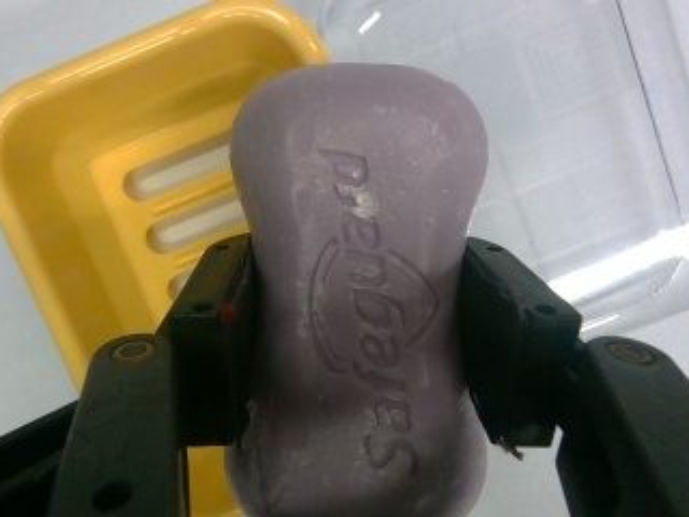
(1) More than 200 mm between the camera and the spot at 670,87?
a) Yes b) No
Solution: b)
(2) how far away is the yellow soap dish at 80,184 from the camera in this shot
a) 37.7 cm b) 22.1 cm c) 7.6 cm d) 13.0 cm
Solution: d)
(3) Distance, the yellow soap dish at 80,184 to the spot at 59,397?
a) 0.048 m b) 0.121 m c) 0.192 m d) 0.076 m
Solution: d)
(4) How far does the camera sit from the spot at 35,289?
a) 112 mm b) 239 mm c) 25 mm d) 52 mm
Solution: a)
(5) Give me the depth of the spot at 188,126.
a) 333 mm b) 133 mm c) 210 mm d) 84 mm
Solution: b)
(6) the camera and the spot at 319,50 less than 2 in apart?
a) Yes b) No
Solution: b)
